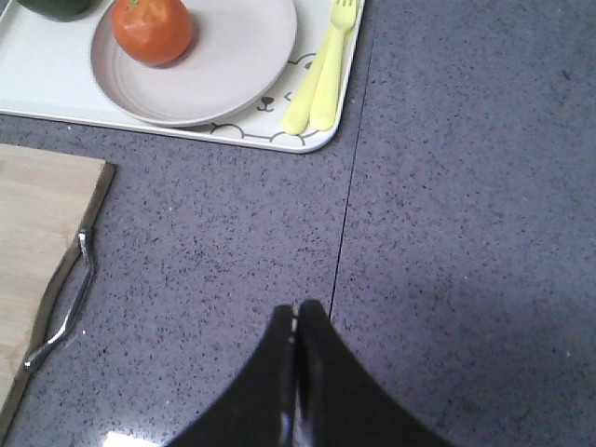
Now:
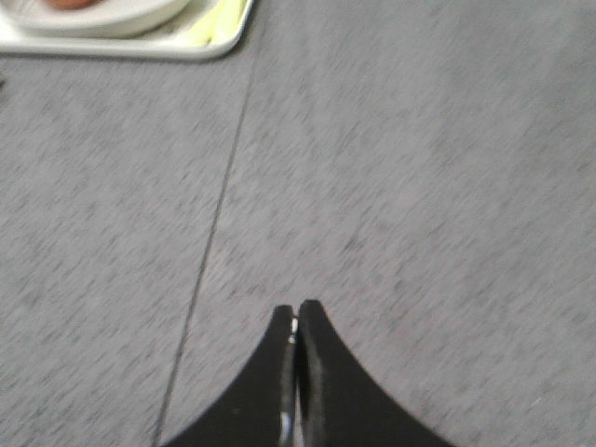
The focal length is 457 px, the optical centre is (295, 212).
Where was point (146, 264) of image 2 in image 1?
hidden
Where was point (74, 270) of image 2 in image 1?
hidden
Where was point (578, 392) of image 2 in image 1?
out of view
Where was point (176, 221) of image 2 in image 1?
hidden
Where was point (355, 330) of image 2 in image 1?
out of view
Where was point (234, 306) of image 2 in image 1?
out of view
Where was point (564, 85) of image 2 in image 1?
out of view
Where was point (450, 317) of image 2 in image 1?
out of view
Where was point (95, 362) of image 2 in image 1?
out of view
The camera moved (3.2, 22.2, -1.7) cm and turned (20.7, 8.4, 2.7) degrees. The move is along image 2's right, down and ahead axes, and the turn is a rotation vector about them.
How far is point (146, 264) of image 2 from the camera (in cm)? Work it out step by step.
Match in image 1: hidden, so can't triangulate
Estimated depth ≈ 26.1 cm
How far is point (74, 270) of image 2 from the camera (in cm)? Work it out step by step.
Match in image 1: hidden, so can't triangulate
Estimated depth ≈ 26.0 cm
